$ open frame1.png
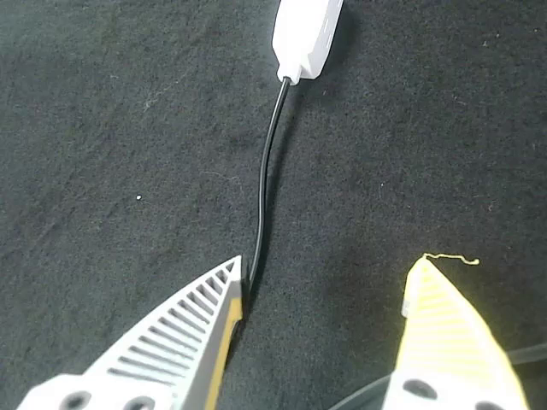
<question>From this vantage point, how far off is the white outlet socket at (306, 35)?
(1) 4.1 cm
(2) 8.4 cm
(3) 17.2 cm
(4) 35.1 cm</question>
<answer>(3) 17.2 cm</answer>
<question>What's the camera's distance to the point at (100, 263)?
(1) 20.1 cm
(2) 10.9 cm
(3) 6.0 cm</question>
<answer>(1) 20.1 cm</answer>
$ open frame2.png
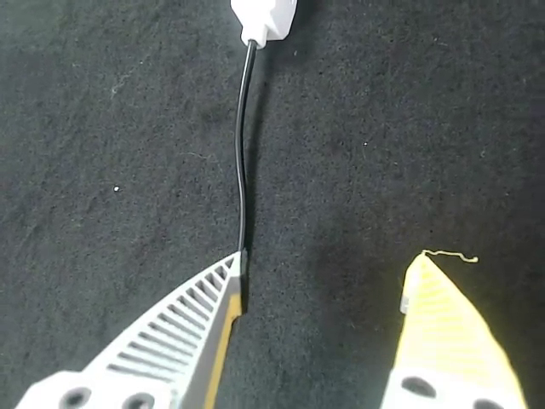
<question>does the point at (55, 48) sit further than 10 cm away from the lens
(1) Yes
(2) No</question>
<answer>(1) Yes</answer>
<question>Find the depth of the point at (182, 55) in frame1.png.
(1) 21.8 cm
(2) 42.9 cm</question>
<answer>(1) 21.8 cm</answer>
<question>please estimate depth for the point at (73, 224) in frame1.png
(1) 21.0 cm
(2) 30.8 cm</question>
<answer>(1) 21.0 cm</answer>
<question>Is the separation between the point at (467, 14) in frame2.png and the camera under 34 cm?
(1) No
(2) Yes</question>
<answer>(2) Yes</answer>
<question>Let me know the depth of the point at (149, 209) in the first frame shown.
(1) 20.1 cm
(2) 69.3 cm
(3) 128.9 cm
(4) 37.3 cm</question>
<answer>(1) 20.1 cm</answer>
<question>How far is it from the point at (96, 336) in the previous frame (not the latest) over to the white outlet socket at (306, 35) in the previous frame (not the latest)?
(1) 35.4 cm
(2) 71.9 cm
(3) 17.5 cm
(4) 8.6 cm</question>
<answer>(3) 17.5 cm</answer>
